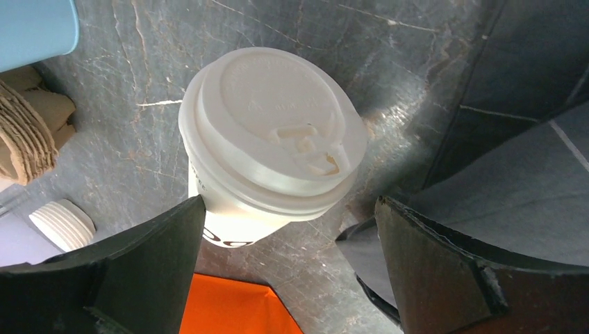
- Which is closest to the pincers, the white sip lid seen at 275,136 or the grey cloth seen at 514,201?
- The white sip lid.
